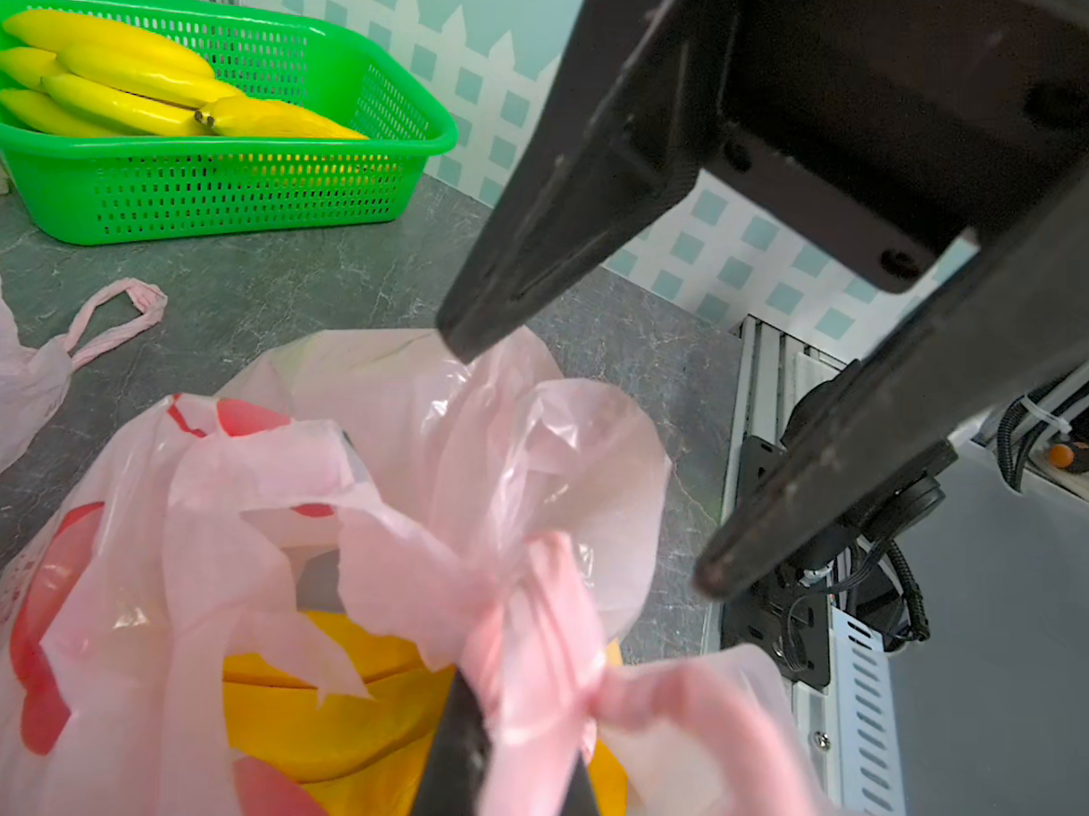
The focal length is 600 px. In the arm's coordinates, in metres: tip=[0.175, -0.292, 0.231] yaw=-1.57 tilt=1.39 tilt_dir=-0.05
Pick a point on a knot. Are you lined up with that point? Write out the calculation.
Knot: at (528, 629)
Going straight down, the gripper lands: below the image
Gap right in the image ≈ -0.001 m
Gap up in the image ≈ 0.005 m
Image right, in the arm's axes = (cos(yaw), sin(yaw)) = (cos(-1.57), sin(-1.57)) = (0.001, -1.000)
Image up, in the arm's axes = (-sin(yaw), cos(yaw)) = (1.000, 0.001)
Move = gap right × image right + gap up × image up = -0.001 × (0.001, -1.000) + 0.005 × (1.000, 0.001) = (0.005, 0.001) m
Target = tip + move = (0.175, -0.292) + (0.005, 0.001) = (0.180, -0.291) m
Length of the move = √(0.005² + 0.001²) = 0.005 m
Lined up (within 0.02 m)? 0.005 < 0.02, so yes
